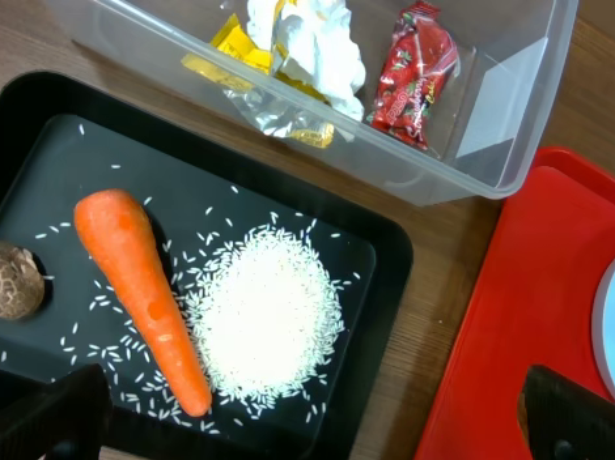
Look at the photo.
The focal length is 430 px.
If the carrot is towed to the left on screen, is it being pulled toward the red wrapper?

no

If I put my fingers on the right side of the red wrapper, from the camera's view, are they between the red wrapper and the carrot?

no

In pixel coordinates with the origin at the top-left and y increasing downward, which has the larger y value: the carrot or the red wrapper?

the carrot

